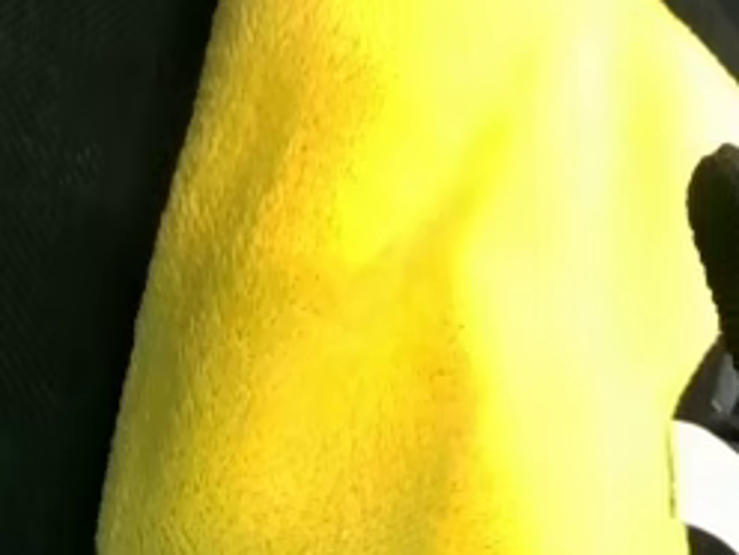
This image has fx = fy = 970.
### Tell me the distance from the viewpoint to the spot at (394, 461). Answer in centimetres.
15.7 cm

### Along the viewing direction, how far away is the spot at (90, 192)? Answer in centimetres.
17.3 cm

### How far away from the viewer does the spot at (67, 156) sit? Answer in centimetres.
17.0 cm

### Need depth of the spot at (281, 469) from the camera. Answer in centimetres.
15.4 cm

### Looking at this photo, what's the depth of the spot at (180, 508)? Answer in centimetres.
15.1 cm

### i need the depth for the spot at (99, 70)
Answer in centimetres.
17.5 cm

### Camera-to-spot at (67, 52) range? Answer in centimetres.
17.0 cm

